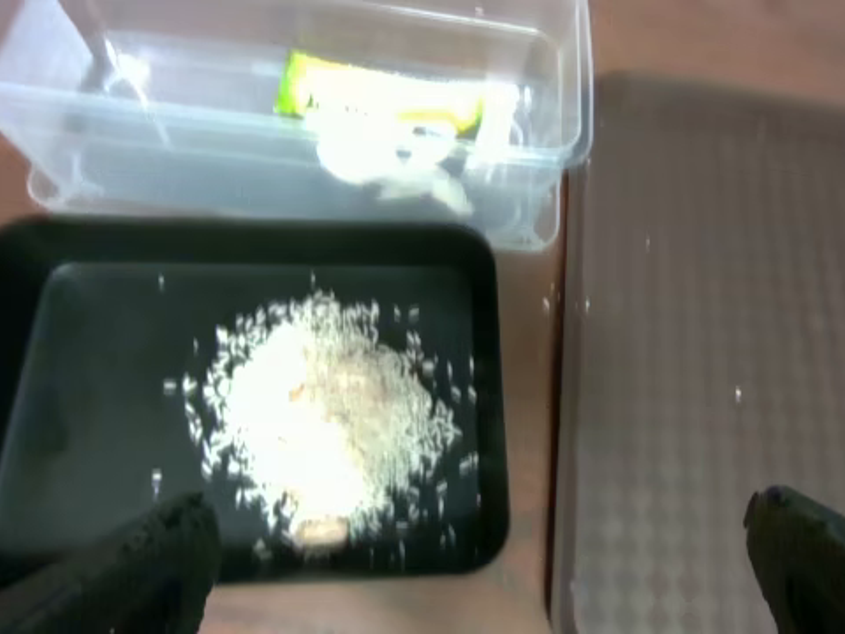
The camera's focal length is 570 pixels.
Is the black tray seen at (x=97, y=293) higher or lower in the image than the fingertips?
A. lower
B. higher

B

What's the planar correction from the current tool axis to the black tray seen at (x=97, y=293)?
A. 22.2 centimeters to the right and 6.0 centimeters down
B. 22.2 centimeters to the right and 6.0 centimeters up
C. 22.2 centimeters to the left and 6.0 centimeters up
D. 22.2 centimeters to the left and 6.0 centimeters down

D

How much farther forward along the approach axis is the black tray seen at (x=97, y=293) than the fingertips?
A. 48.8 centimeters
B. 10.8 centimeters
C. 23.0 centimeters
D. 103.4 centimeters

C

